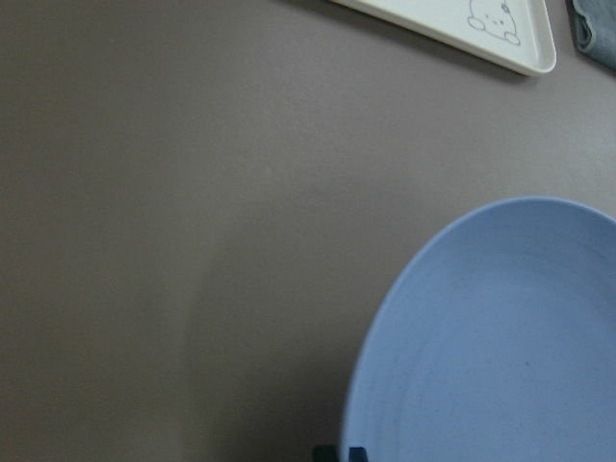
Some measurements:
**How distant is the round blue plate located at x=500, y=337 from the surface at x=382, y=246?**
8.3 cm

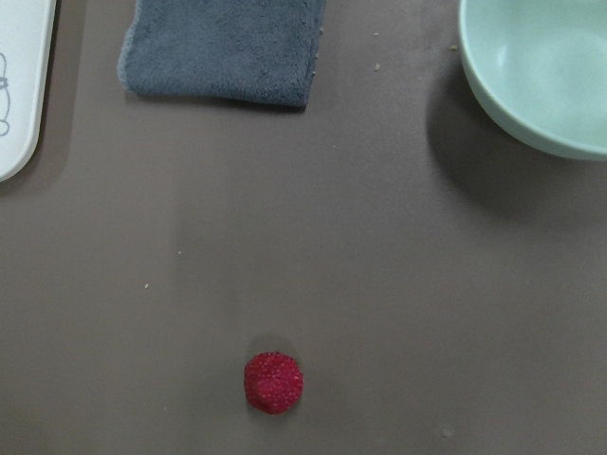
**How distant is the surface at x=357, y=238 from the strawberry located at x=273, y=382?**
9.2 cm

